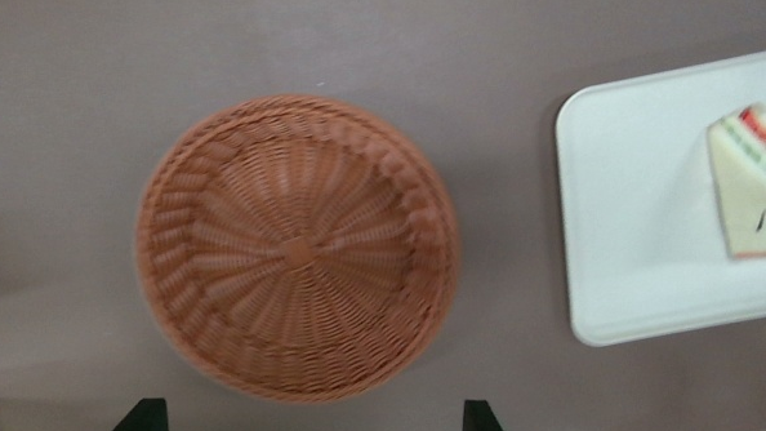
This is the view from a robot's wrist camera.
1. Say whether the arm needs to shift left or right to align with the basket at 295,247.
Left
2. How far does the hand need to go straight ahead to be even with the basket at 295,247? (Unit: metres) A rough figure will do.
Approx. 0.33 metres
